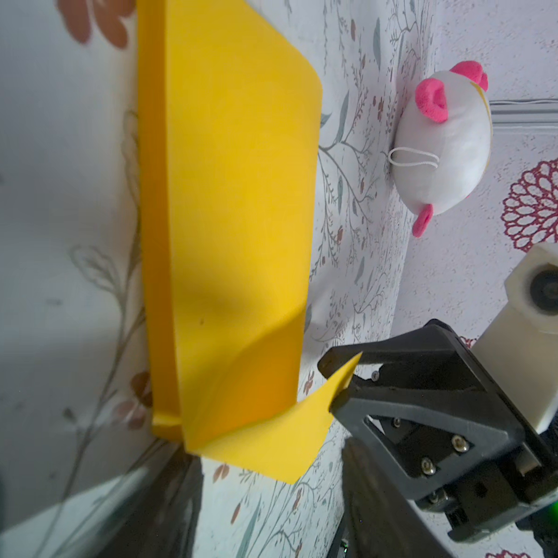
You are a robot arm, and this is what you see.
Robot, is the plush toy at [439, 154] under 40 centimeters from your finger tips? yes
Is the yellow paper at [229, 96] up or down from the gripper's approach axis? It's up in the gripper's frame.
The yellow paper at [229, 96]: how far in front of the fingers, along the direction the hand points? 3.3 centimeters in the pointing direction.
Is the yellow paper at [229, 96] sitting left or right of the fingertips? For the yellow paper at [229, 96], it's left.
